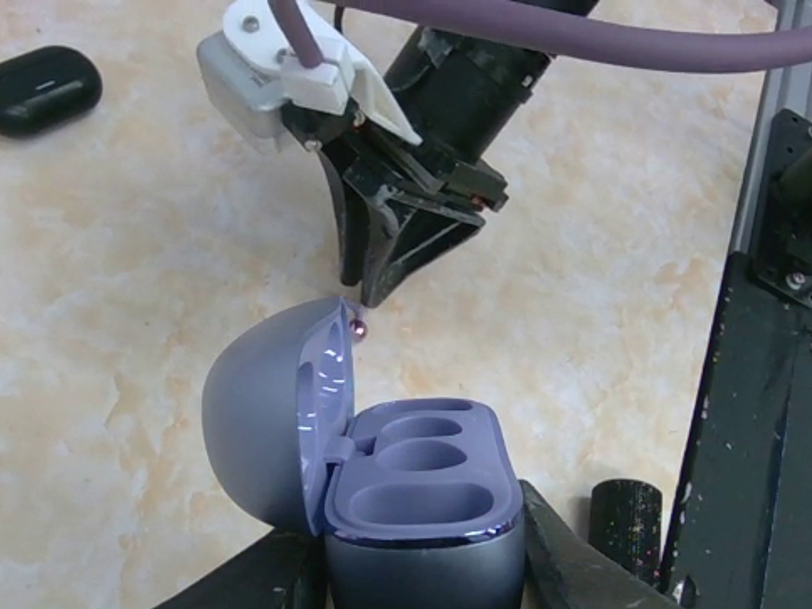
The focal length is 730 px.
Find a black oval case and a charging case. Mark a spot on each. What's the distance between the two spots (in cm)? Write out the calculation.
Black oval case: pixel (36, 88), depth: about 37.2 cm
Charging case: pixel (426, 593), depth: about 8.8 cm
Gap across the image: about 27.5 cm
Depth gap = 37.2 - 8.8 = 28.4 cm
Straight-line distance = sqrt(gap across the image^2 + depth gap^2) = sqrt(27.5^2 + 28.4^2) = 39.5 cm
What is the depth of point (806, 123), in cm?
62.5
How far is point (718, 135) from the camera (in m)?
0.594
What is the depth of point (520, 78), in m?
0.308
